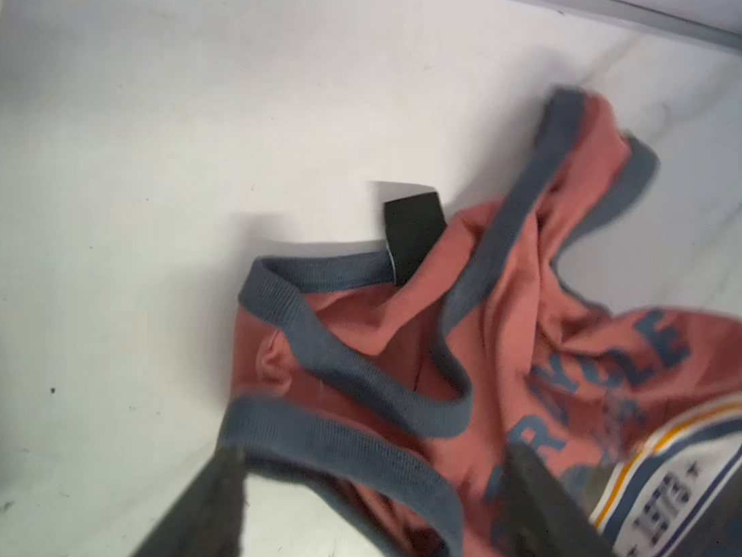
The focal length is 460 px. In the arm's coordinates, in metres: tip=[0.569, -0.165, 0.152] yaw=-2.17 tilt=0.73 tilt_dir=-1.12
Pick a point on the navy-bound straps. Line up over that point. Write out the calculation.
Navy-bound straps: pixel (360, 367)
Where the gripper would land: (289, 384)
Error right in the image ≈ 0.030 m
Error up in the image ≈ 0.004 m
Image right, in the arm's axes = (cos(yaw), sin(yaw)) = (cos(-2.17), sin(-2.17)) = (-0.564, -0.826)
Image up, in the arm's axes = (-sin(yaw), cos(yaw)) = (0.826, -0.564)
Move = error right · image right + error up · image up = 0.030 · (-0.564, -0.826) + 0.004 · (0.826, -0.564) = (-0.014, -0.027) m
Target = tip + move = (0.569, -0.165) + (-0.014, -0.027) = (0.555, -0.192) m
Length of the move = √((-0.014)² + (-0.027)²) = 0.030 m
Lined up already (within 0.02 m)? 0.030 ≥ 0.02, so no
